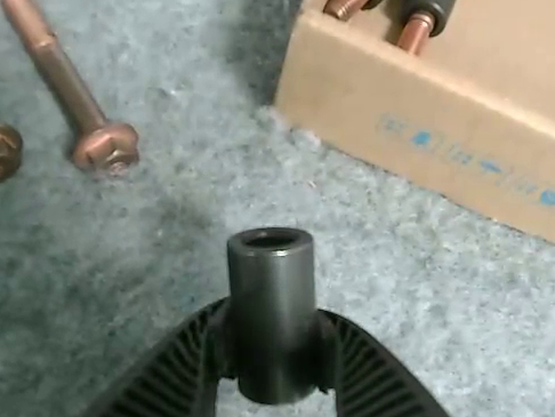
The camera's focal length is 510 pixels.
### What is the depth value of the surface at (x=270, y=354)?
4.4 inches

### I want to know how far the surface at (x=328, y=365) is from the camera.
4.5 inches

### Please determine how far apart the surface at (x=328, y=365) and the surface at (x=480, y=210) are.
3.7 inches

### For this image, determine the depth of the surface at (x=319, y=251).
6.4 inches

